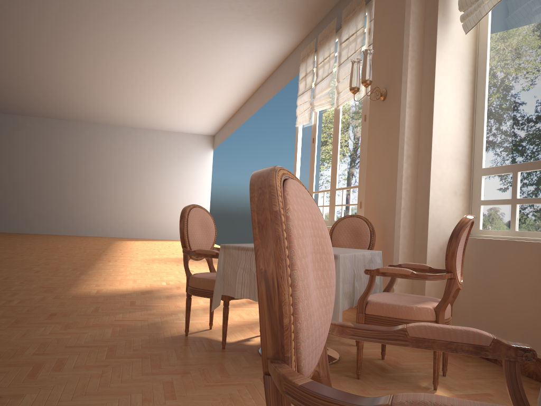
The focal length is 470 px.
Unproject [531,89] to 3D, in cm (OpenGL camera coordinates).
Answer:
(171, 78, -308)

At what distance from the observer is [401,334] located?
1020mm

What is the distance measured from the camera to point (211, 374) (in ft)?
8.22

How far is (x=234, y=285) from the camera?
2.79 meters

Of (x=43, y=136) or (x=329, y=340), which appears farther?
(x=43, y=136)

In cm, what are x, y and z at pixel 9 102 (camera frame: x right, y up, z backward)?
(-788, 319, -1414)

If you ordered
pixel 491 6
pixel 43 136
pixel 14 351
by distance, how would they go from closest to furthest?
pixel 14 351 < pixel 491 6 < pixel 43 136

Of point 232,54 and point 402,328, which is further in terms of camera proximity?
point 232,54

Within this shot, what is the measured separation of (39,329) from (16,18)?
6.66 metres

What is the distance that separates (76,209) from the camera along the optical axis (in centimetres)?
1641

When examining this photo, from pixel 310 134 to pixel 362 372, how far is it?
490 centimetres

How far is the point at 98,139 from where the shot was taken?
16.6 metres

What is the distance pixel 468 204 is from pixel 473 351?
2.83 m

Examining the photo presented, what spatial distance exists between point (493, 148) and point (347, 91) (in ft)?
8.78

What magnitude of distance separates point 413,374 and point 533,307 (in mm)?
811

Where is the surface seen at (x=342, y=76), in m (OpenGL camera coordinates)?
(0.91, 1.67, -5.92)

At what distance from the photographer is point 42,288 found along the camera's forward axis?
4.95 metres

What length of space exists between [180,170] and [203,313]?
13.8 meters

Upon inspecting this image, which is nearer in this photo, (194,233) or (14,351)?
(14,351)

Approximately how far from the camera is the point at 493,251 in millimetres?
3094

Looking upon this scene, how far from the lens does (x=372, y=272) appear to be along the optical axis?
2.54 meters

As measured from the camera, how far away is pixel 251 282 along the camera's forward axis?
2.73 meters

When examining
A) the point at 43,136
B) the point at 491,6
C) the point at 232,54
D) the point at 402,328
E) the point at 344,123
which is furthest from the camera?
the point at 43,136
